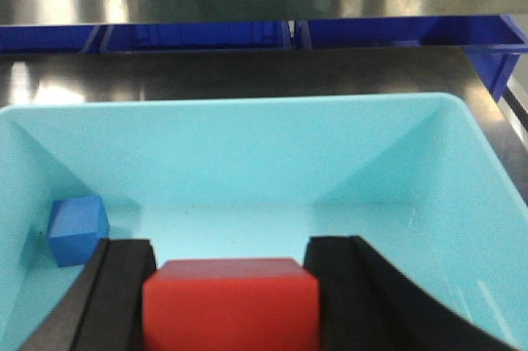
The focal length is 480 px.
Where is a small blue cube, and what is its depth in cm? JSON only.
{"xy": [78, 220], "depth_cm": 34.0}
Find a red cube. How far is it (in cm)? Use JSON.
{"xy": [230, 323], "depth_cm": 8.9}
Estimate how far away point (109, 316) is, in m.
0.08
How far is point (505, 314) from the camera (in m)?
0.27
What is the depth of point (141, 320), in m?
0.09
